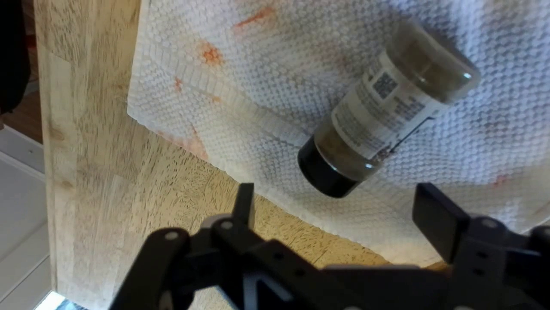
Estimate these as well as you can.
Query: What sign is the spice shaker's horizontal offset from centre if leftward counts as positive, negative or positive?
Result: Negative.
Query: If every pixel's y were replaced by height minus y, which side would the spice shaker land on, right or left?
Result: Right.
